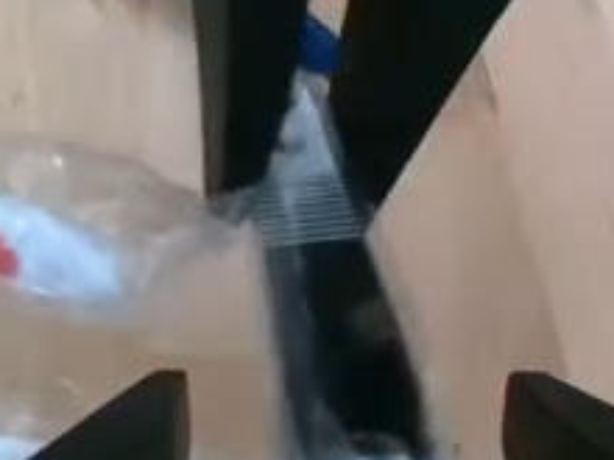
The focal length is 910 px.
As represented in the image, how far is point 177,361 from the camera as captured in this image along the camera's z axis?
172mm

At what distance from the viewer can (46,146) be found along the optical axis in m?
0.19

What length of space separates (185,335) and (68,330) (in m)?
0.02

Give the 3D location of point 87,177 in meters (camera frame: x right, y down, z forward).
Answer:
(-0.047, -0.011, 0.191)

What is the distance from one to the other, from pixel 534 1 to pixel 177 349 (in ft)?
0.54

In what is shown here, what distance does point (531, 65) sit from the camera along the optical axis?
0.842 ft

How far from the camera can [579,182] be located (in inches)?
9.28

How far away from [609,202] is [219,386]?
0.392ft

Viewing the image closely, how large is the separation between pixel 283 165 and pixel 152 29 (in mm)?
112

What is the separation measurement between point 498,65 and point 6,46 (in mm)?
130

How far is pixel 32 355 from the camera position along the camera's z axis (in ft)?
0.54

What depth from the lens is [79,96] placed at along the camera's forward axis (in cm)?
20.2

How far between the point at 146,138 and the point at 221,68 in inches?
3.55

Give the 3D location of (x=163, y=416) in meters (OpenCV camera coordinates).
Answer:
(-0.015, 0.019, 0.092)

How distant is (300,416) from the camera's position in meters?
0.10

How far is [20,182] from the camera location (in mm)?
184

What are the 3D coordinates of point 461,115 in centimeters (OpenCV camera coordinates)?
(4.0, -2.9, 23.7)

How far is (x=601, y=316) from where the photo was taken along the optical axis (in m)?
0.21
